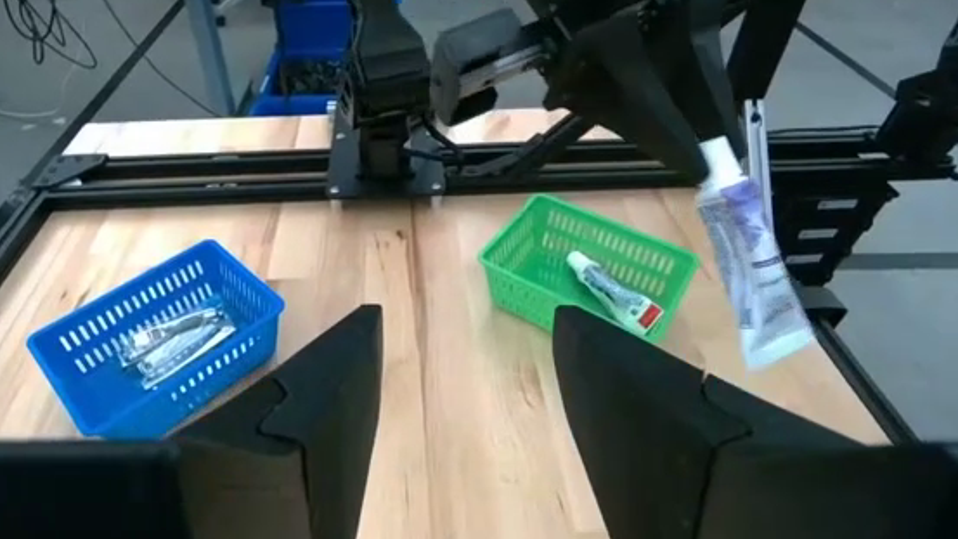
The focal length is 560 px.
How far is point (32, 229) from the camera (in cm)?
56.9
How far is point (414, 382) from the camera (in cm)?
43.8
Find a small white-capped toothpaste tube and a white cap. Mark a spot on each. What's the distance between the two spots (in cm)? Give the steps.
Small white-capped toothpaste tube: at (775, 328), depth ≈ 23.6 cm
White cap: at (724, 174), depth ≈ 23.0 cm
Difference in the image plane ≈ 6.9 cm
Depth difference = 23.6 - 23.0 = 0.6 cm
Distance = √(difference in the image plane² + depth difference²) = √(6.9² + 0.6²) = 6.9 cm
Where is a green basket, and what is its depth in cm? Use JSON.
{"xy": [551, 229], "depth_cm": 53.0}
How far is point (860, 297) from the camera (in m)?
1.613
